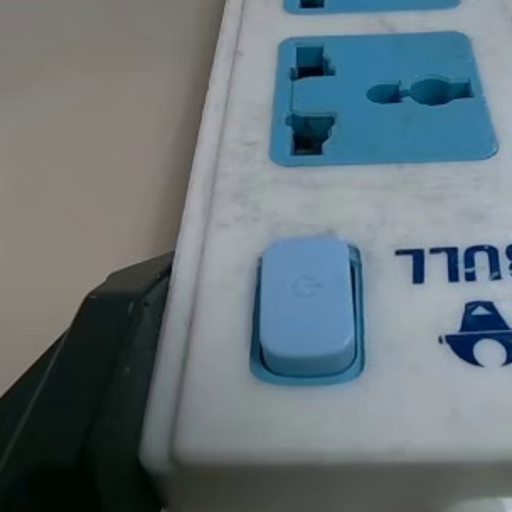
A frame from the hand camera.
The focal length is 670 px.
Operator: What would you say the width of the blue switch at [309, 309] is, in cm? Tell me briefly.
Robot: Somewhere near 1 centimetre.
